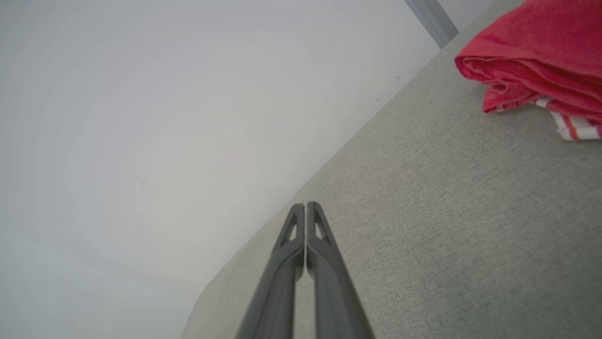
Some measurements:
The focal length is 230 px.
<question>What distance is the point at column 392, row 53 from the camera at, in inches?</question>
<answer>19.2 in.</answer>
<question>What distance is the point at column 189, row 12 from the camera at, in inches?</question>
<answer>16.8 in.</answer>
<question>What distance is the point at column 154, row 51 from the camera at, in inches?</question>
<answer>17.6 in.</answer>
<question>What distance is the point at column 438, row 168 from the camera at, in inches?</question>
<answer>8.9 in.</answer>
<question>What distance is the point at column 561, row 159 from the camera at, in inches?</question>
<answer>6.0 in.</answer>
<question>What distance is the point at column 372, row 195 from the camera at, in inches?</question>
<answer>10.9 in.</answer>
